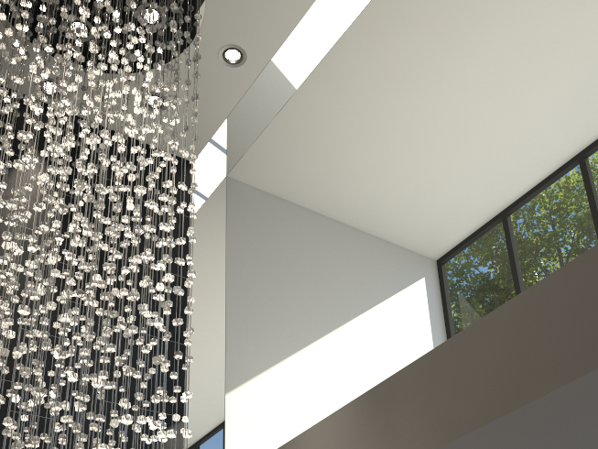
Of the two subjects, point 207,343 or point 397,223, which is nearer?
point 207,343

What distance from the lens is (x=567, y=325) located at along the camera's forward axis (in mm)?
3072

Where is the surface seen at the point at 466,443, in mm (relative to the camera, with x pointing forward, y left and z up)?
(3413, -753, -969)

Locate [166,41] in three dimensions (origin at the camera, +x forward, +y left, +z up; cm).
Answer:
(568, 87, 118)

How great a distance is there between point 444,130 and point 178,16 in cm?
217

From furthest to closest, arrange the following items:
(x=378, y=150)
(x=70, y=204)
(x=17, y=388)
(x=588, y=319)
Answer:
(x=378, y=150) → (x=70, y=204) → (x=17, y=388) → (x=588, y=319)

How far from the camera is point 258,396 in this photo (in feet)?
18.6

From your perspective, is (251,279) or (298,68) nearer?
(298,68)

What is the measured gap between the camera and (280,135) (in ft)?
20.9

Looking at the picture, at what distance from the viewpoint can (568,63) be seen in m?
5.88

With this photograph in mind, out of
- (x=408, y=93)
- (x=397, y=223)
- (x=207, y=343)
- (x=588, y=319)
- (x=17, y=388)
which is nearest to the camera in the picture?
(x=588, y=319)

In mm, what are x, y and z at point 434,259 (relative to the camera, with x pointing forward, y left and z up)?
(7736, -1321, -339)

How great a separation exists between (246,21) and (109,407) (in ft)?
8.72

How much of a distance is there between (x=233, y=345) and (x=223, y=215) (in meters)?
1.16

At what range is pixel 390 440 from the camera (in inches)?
148

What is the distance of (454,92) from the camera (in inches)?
239

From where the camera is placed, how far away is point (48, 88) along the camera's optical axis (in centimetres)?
604

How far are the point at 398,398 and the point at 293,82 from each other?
2874 mm

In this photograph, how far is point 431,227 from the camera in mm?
7337

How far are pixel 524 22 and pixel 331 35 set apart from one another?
1.29 m

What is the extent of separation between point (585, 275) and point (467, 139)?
3.48 meters

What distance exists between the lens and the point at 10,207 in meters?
3.53

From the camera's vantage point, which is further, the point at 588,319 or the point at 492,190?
the point at 492,190
